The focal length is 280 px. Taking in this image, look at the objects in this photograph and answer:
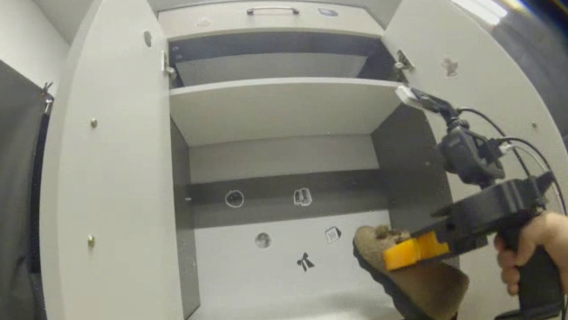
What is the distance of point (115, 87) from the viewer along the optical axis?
224mm

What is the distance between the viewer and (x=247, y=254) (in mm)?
580

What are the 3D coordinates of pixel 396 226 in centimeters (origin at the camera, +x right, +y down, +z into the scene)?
(28.5, 16.0, 63.5)

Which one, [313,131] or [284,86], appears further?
[313,131]

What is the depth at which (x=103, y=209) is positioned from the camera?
165 mm

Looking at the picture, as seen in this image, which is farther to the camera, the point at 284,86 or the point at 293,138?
the point at 293,138

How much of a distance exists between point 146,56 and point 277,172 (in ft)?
1.385

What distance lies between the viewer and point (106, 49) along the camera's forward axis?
21.0cm

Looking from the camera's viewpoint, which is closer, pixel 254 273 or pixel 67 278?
pixel 67 278

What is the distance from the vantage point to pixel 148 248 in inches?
9.40

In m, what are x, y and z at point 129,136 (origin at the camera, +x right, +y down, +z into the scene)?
(-0.148, -0.032, 0.246)

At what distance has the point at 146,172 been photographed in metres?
0.276

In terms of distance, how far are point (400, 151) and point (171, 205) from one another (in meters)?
0.520

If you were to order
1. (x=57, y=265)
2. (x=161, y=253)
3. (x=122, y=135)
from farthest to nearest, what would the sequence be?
(x=161, y=253), (x=122, y=135), (x=57, y=265)

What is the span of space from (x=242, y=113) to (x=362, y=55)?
0.373 meters

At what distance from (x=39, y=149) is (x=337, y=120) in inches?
38.77

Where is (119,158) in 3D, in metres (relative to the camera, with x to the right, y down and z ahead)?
(-0.140, -0.007, 0.213)

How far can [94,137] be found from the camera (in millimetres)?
171

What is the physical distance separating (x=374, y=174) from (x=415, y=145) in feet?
0.634

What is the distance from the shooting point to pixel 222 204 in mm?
615

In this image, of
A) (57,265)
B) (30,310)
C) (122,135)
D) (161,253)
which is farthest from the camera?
(30,310)

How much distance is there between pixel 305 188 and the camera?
0.672 m

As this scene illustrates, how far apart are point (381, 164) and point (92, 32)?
69.3cm
